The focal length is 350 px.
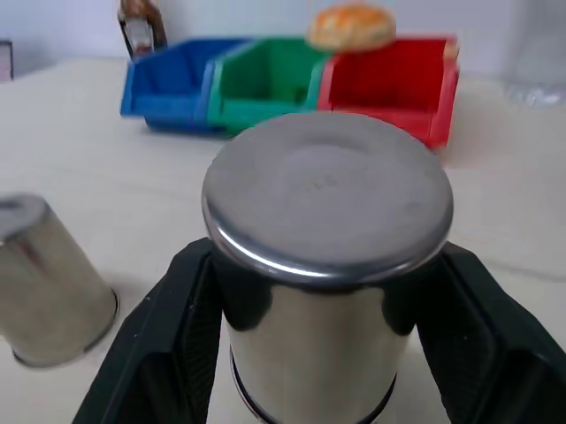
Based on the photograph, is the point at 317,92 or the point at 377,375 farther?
the point at 317,92

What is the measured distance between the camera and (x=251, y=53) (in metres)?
0.414

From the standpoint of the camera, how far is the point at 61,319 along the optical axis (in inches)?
6.62

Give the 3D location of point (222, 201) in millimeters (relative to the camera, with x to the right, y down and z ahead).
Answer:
(-11, -2, 68)

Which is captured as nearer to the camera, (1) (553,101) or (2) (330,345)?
(2) (330,345)

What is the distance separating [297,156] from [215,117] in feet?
0.983

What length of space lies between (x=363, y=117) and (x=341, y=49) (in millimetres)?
299

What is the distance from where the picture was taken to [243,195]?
7.0 centimetres

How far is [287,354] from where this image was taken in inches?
2.91

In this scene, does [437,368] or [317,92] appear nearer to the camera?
[437,368]

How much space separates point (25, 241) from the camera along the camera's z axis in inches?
5.78

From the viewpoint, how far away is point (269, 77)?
459 millimetres

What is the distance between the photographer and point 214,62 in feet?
1.218

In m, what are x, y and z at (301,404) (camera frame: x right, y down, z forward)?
(0.006, 0.048, 0.086)

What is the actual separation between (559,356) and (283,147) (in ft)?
0.215

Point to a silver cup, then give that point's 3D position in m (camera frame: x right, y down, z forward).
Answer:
(327, 256), at (0.009, 0.008, 0.060)

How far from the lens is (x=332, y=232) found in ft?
0.208
